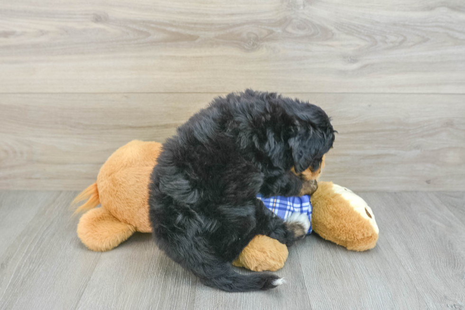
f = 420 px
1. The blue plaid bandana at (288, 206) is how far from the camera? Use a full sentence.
In camera coordinates, the blue plaid bandana at (288, 206) has a depth of 24.1 inches.
